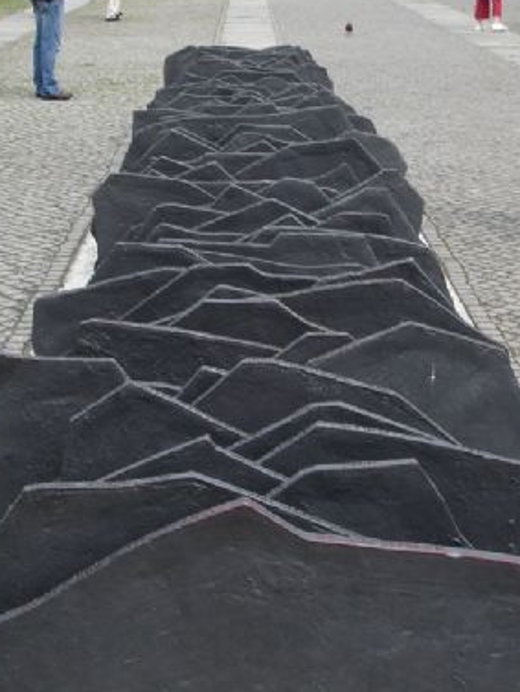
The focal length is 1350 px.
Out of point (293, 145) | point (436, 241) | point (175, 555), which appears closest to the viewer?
point (175, 555)

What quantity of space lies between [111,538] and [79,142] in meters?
8.93

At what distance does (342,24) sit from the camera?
22.1 m

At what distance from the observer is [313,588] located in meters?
2.30

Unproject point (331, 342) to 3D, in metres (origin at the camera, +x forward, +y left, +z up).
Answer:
(3.35, -0.18, 0.01)

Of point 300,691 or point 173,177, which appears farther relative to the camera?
point 173,177

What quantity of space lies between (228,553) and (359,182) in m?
3.39

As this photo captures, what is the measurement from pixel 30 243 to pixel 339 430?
516 centimetres

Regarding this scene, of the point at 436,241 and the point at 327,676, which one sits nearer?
the point at 327,676

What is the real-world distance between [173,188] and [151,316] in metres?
1.57

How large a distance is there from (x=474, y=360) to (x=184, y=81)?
5509 mm

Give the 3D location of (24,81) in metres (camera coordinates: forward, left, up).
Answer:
(15.32, 2.68, 3.01)

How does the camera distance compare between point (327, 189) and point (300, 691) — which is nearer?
point (300, 691)

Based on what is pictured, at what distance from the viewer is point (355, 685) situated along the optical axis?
7.68 ft

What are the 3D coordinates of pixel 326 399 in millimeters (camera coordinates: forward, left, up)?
(2967, -145, -117)

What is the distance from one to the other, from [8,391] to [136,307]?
0.67 metres

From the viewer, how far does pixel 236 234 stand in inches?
177

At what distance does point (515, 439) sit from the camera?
327 cm

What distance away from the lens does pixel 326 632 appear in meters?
2.32

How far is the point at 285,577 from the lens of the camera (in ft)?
7.53

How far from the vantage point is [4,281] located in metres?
6.72

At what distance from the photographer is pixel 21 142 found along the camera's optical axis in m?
11.1

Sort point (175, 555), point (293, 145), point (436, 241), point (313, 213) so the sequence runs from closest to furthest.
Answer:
1. point (175, 555)
2. point (313, 213)
3. point (293, 145)
4. point (436, 241)
